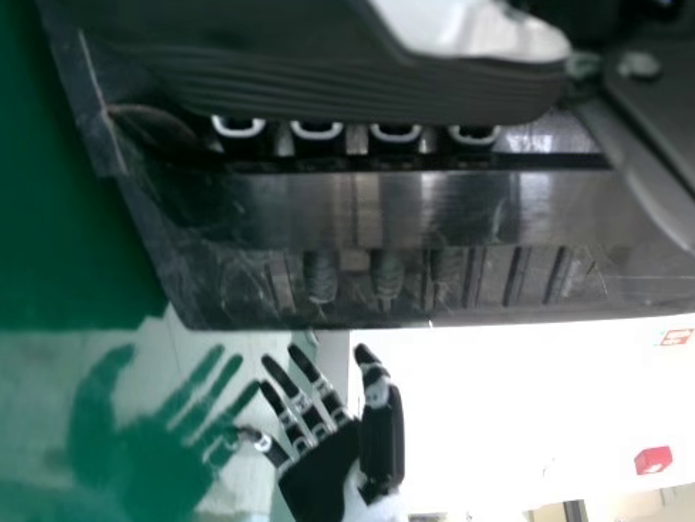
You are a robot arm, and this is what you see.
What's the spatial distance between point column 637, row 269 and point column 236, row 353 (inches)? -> ~10.3in
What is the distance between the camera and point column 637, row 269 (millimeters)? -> ~204mm
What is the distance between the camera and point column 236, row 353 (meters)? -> ~0.373m
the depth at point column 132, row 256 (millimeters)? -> ~219mm
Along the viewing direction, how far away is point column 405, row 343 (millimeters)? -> ~852mm
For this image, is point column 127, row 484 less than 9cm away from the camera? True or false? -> false
